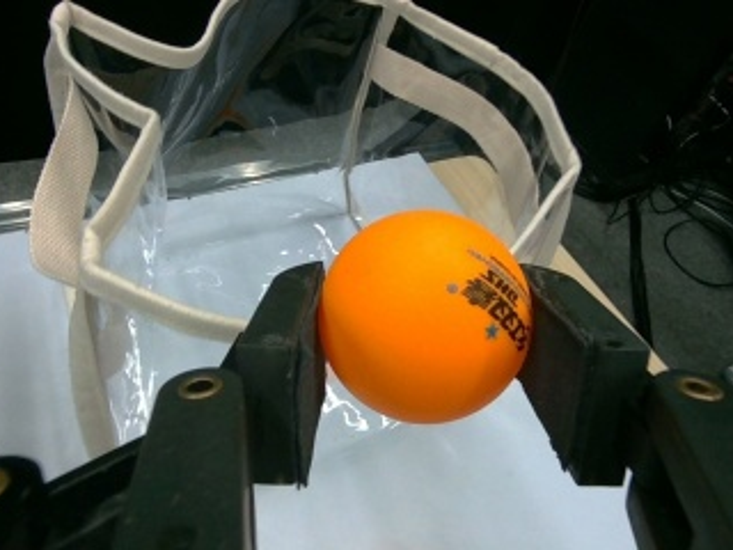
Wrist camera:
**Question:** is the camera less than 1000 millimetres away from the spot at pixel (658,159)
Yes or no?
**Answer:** no

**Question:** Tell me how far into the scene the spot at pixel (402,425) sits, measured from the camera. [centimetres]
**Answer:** 35.3 centimetres

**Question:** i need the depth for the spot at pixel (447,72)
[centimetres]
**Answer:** 31.5 centimetres

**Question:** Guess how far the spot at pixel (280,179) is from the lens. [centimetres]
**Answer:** 48.1 centimetres

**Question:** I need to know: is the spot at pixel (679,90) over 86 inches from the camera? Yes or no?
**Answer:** no

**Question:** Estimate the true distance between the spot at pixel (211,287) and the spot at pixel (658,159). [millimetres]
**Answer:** 1620 millimetres

